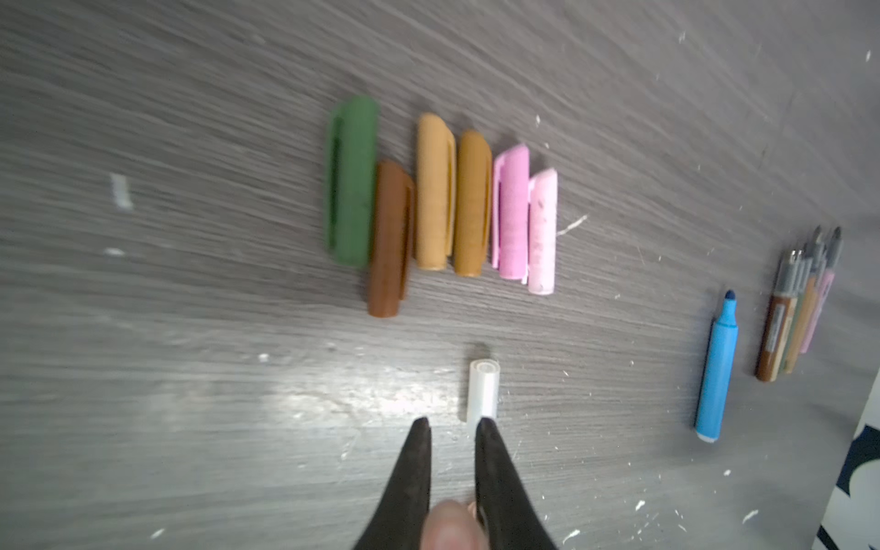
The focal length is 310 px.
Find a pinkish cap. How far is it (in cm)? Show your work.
Location: (511, 163)
Opposite edges: (492, 211), (528, 211)
Span in pixels = 528 - 492 = 36 px
True span ≈ 1.7 cm
Distance from the camera = focal length · true span / span in pixels = 310 · 1.7 / 36 = 14.6 cm
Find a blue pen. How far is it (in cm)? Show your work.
Location: (722, 342)
Opposite edges: (705, 440), (732, 290)
Span in pixels = √((732 - 705)² + (440 - 290)²) = 152 px
True span ≈ 12.3 cm
Distance from the camera = focal length · true span / span in pixels = 310 · 12.3 / 152 = 25.1 cm
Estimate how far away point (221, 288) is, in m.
0.113
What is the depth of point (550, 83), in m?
0.152
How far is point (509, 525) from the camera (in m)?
0.055
